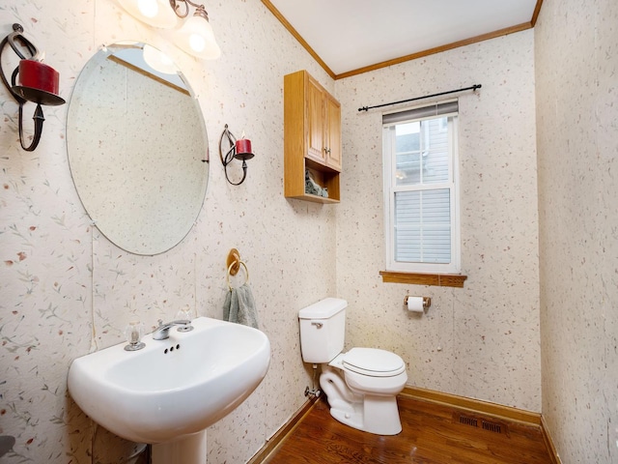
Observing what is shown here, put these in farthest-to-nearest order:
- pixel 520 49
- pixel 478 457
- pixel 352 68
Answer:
pixel 352 68 > pixel 520 49 > pixel 478 457

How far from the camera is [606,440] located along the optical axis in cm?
101

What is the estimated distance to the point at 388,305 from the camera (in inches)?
94.0

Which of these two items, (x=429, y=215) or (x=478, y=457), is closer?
(x=478, y=457)

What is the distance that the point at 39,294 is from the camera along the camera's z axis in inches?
31.5

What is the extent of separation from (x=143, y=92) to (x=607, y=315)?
186cm

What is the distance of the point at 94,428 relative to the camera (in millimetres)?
899

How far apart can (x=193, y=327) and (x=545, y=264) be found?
2049mm

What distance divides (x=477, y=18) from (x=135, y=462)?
2.94 m

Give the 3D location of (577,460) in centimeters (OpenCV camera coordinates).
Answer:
(120, 102, 130)

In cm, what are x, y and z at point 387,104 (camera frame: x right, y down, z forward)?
(64, -103, 237)

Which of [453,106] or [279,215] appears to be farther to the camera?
[453,106]

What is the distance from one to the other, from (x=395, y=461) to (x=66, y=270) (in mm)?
1843

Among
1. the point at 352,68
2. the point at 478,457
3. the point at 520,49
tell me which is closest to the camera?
the point at 478,457

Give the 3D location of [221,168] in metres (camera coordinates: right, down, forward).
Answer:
(-0.42, -0.31, 1.42)

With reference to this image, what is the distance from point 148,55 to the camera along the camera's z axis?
110cm

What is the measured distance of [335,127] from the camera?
87.0 inches

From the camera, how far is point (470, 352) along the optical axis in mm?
2119

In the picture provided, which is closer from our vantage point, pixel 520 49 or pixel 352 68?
pixel 520 49

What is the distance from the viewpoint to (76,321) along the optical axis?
34.5 inches

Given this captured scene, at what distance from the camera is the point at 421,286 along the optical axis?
2.27 meters

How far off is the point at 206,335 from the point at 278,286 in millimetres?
732

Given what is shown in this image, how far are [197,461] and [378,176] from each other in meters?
2.14
